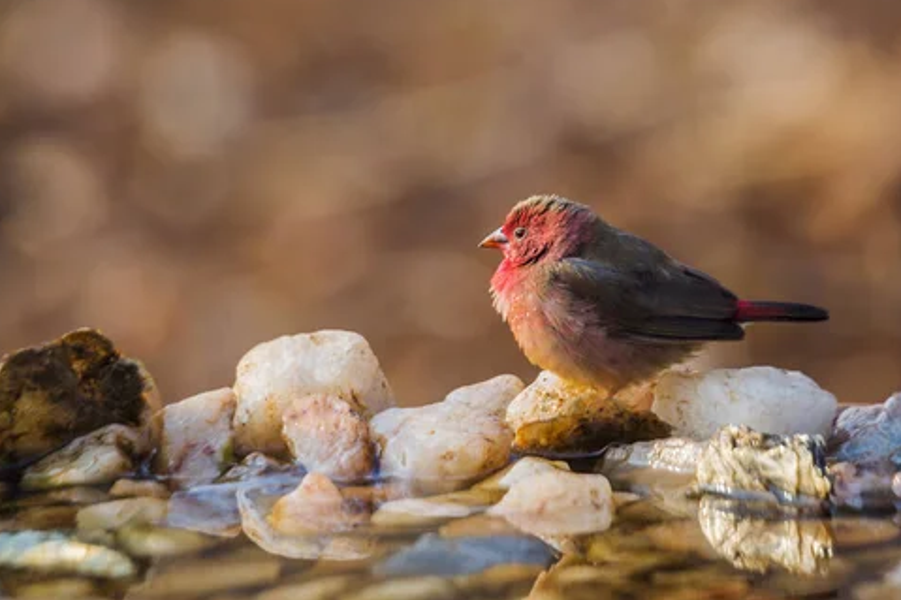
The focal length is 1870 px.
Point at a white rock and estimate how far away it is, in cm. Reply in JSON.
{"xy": [743, 401], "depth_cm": 46.4}
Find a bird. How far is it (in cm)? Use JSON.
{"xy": [608, 298], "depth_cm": 50.5}
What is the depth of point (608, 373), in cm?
49.5
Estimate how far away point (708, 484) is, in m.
0.432
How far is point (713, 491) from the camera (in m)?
0.430
